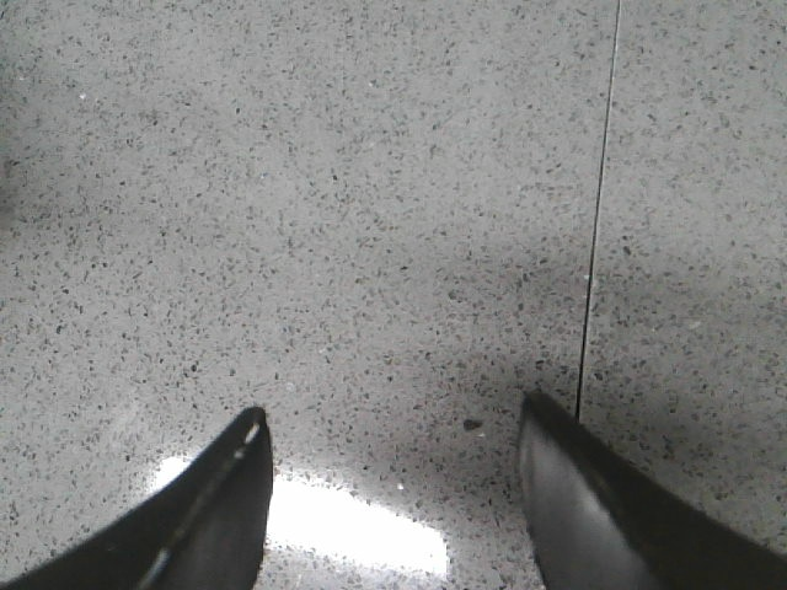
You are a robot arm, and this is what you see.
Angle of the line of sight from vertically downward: 13°
